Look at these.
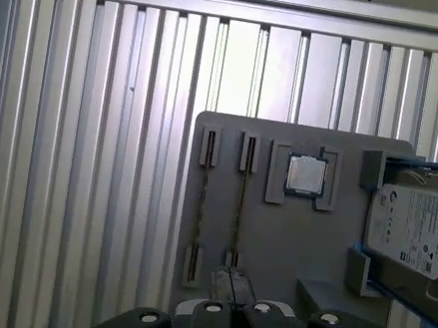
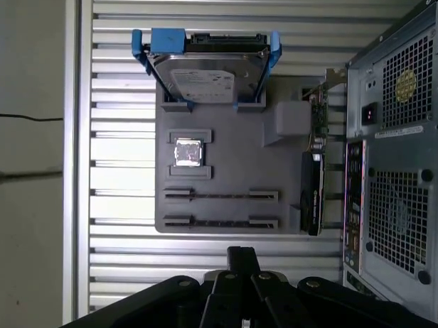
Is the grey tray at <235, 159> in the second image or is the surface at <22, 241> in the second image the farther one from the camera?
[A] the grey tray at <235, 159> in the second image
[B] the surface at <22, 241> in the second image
B
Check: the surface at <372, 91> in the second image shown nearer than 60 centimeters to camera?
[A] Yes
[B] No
A
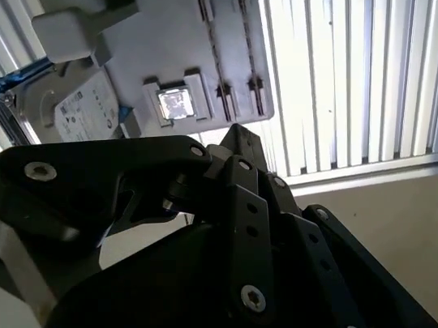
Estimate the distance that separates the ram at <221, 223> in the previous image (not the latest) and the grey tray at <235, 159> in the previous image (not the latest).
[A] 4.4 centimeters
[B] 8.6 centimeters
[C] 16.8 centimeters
B
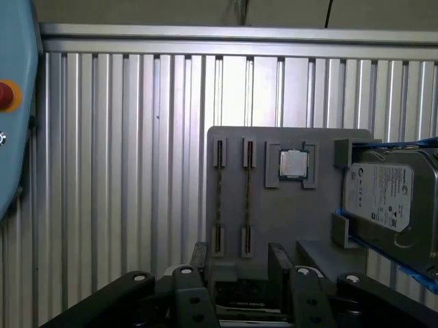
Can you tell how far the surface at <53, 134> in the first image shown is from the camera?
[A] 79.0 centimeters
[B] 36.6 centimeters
B
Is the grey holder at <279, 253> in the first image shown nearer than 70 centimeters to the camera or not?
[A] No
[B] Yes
B
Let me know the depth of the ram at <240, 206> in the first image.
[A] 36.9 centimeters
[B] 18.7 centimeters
A
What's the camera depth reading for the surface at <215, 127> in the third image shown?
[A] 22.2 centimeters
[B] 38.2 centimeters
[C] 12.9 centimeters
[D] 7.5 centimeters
B
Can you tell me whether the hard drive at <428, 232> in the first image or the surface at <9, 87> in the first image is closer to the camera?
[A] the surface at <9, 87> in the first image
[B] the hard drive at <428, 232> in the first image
B
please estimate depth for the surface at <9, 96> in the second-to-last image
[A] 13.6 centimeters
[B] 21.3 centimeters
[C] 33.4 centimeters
B
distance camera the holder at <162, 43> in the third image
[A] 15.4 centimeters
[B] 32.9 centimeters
B
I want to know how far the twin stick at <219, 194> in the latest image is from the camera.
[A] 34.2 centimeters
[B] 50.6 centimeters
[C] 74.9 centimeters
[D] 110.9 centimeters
A
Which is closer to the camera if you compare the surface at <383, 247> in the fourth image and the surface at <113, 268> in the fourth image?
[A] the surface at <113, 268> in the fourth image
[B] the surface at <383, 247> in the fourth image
B
